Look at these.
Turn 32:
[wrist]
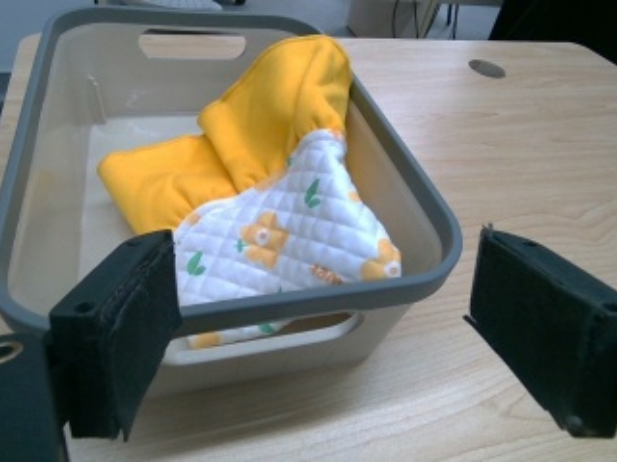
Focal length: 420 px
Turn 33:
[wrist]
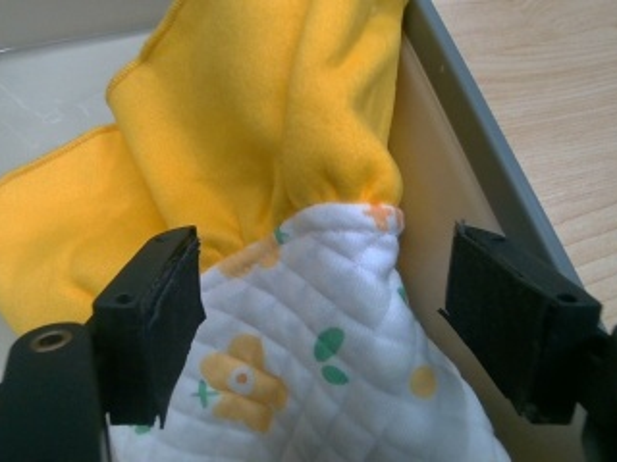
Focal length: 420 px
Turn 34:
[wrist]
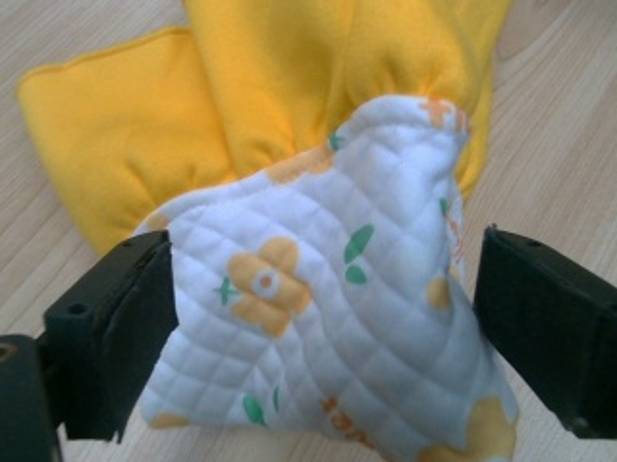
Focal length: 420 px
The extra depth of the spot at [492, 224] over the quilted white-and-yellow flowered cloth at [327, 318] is 68 millimetres.
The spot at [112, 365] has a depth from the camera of 66 millimetres.
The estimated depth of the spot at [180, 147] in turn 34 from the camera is 133 millimetres.
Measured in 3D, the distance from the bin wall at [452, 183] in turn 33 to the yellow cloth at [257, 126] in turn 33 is 60 millimetres.
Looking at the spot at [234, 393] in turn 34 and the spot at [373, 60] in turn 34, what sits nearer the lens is the spot at [373, 60] in turn 34.
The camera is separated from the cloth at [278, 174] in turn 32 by 241 millimetres.
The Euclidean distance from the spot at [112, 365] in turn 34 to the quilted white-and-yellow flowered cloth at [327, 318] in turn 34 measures 55 millimetres.
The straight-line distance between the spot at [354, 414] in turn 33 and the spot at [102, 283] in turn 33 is 85 millimetres.
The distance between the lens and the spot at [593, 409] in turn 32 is 73 millimetres.
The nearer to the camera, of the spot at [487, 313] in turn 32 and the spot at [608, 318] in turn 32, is the spot at [608, 318] in turn 32.
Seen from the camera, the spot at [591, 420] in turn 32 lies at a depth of 73 millimetres.
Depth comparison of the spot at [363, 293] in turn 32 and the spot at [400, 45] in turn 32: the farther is the spot at [400, 45] in turn 32.
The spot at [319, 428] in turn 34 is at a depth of 109 millimetres.
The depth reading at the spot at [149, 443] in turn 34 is 144 millimetres.
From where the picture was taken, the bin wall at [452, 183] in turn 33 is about 126 millimetres away.
